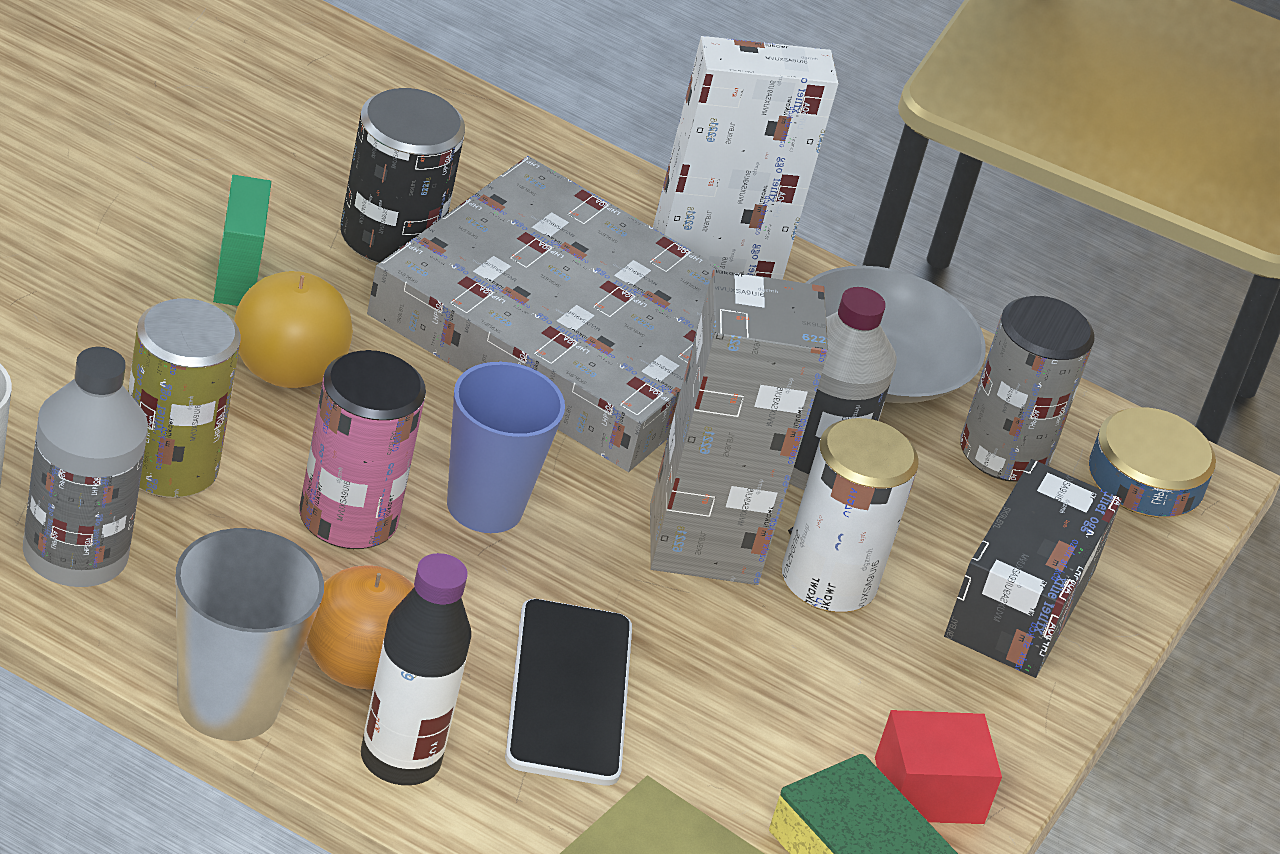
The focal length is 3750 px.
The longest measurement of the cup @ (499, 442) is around 0.11 metres.
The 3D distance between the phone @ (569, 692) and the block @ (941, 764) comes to 0.24 metres.
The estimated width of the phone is 0.07 metres.
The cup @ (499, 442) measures 0.06 metres across.
